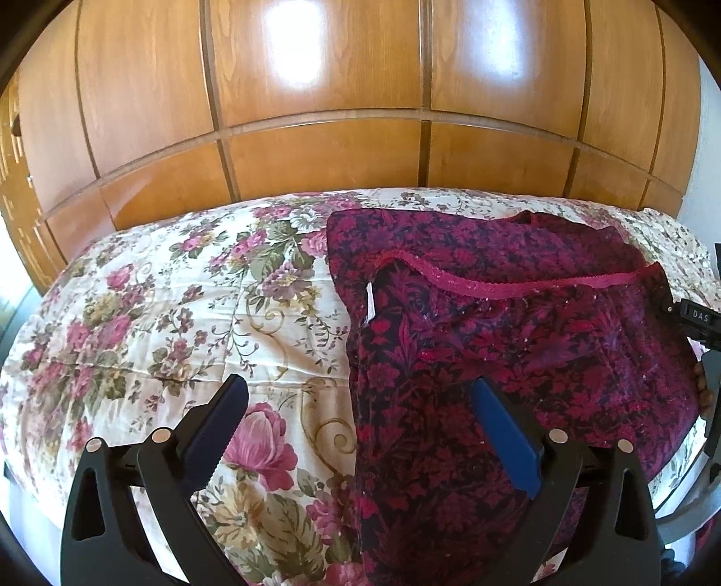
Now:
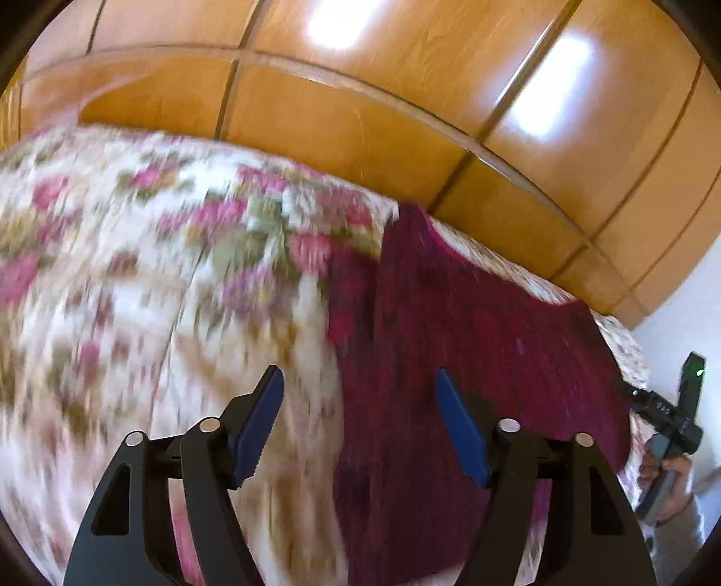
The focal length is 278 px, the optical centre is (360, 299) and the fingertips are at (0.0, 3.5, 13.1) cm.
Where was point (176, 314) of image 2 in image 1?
[234, 306]
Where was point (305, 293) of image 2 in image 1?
[318, 267]
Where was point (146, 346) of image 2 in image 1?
[217, 329]
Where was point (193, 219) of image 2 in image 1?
[233, 253]
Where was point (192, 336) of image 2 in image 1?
[246, 314]
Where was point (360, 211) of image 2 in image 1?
[352, 204]
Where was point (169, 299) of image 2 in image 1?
[228, 300]
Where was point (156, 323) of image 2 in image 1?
[222, 315]
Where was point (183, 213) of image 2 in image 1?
[224, 252]
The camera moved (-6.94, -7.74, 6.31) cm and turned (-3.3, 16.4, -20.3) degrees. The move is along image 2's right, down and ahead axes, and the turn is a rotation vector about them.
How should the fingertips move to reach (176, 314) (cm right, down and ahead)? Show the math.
In image 1: (234, 306)
Lens distortion: too large to triangulate
Estimated depth ≈ 16.1 cm
Right of the camera ≈ -12.6 cm
Down from the camera ≈ 1.0 cm
From the fingertips = (right, down, depth) − fingertips = (-12.6, 1.0, 16.1) − (0.0, 3.5, 13.1) = (-12.6, -2.5, 3.0) cm
Between the fingers? no
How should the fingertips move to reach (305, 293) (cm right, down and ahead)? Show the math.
In image 1: (318, 267)
Lens distortion: small
Without the rotation = (318, 267) rotated by (3.3, -16.4, 20.3) degrees = (250, 219)
Disparity in y = 219 − 293 = -74 px
Pixels from centre = 219 − 299 = -80 px
Depth = (focal length × move down − pixels from centre × move ahead) / disparity = (278 × (-7.74) − (-80) × 6.31) / (-74) = (-2151.72 − (-504.8)) / (-74) = -1646.92 / (-74) = 22.3 cm
Right of the camera = (x − centre x) × depth / focal length = (305 − 360) × 22.3 / 278 = -4.4 cm
Down from the camera = (y − centre y) × depth / focal length = (293 − 299) × 22.3 / 278 = -0.5 cm
From the fingertips = (right, down, depth) − fingertips = (-4.4, -0.5, 22.3) − (0.0, 3.5, 13.1) = (-4.4, -4.0, 9.2) cm
Between the fingers? no
